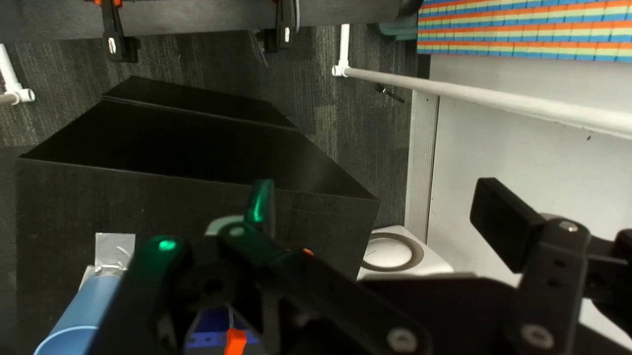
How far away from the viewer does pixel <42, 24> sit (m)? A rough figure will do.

It's 0.46 m away.

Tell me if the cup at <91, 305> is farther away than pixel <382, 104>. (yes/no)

No

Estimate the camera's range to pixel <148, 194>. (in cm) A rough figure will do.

Pixel <148, 194> sits about 49 cm away.

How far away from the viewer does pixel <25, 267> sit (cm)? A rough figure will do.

I'd estimate 48 cm.

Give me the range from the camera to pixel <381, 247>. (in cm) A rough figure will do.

That's 176 cm.

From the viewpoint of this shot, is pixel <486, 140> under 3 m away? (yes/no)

Yes

